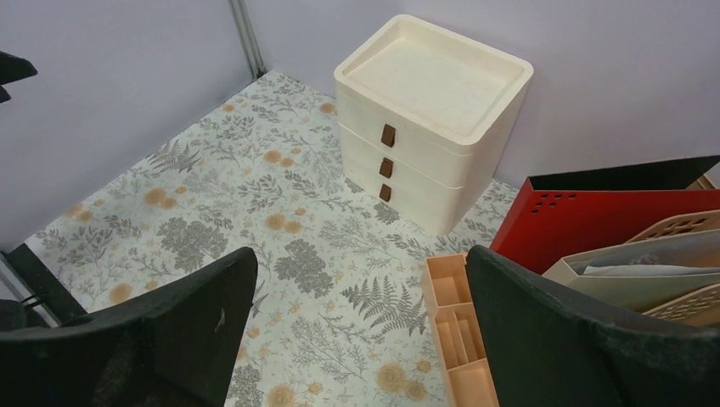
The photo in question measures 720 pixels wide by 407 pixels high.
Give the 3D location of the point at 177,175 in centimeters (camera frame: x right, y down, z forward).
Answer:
(-41.6, -7.1, 81.9)

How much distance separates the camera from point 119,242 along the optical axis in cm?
72.3

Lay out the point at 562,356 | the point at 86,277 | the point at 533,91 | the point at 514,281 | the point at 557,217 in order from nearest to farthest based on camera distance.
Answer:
the point at 562,356, the point at 514,281, the point at 557,217, the point at 533,91, the point at 86,277

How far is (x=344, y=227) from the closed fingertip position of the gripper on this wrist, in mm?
584

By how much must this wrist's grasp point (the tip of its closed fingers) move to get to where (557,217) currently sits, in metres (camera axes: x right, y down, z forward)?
(0.227, -0.007, 0.277)

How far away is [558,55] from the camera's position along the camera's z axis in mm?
557

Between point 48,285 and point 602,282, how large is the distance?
87.8cm

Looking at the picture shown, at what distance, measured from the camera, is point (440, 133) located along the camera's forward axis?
0.53 meters

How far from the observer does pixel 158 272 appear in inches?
26.91

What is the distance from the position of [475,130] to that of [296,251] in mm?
391

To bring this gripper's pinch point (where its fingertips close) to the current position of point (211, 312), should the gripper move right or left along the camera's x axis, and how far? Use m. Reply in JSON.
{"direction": "left", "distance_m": 0.042}

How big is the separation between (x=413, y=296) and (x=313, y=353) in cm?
19.4

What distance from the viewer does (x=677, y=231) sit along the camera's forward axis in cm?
44.3

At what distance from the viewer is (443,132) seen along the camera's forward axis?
527 millimetres

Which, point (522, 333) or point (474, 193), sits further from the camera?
point (474, 193)

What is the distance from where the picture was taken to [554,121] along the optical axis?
634mm

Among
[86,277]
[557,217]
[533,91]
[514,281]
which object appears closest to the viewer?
[514,281]

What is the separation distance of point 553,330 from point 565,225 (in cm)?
41.1

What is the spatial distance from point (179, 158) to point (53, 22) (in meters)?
0.32

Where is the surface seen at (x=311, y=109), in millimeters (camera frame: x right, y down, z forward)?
(-134, -250, 937)

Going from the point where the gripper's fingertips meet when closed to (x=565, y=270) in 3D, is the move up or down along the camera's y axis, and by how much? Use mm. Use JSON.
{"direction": "down", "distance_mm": 41}

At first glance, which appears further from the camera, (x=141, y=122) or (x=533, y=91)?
(x=141, y=122)

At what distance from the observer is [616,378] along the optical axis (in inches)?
2.40

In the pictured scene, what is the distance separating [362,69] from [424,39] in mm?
126

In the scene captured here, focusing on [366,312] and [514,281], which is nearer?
[514,281]

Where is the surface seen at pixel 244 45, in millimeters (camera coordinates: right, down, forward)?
(-324, -440, 989)

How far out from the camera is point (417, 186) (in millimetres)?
649
